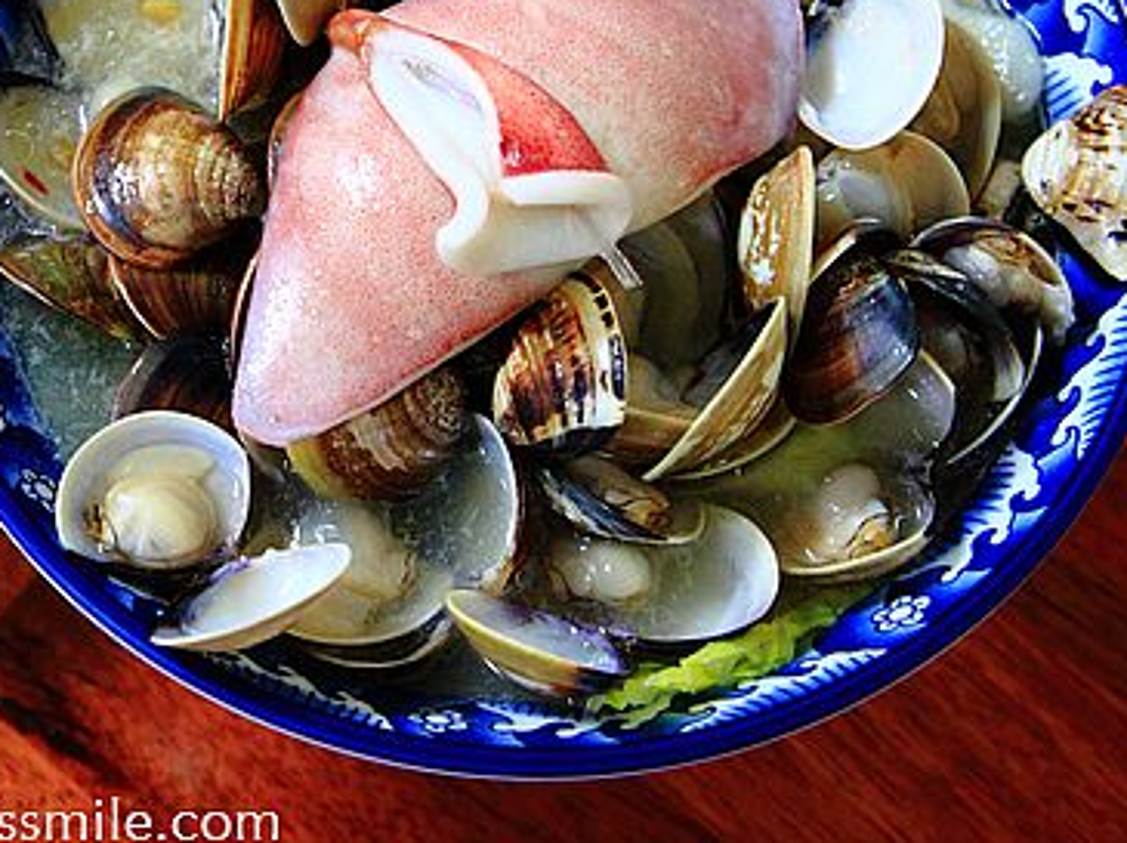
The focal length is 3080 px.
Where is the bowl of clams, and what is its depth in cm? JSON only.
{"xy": [529, 196], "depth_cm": 46.7}
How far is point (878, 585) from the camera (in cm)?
48.9
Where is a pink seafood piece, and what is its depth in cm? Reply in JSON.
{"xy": [384, 208], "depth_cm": 48.3}
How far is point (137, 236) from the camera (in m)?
0.502
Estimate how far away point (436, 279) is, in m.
0.481
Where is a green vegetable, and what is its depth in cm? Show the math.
Position in the image: (727, 659)
Edges: (597, 711), (866, 591)
Size in pixels = √((866 - 597)² + (711 - 591)²) = 295 px
True size ≈ 4.6 cm
Distance from the camera = focal length · true size / size in pixels = 3080 · 4.6 / 295 = 48.0 cm
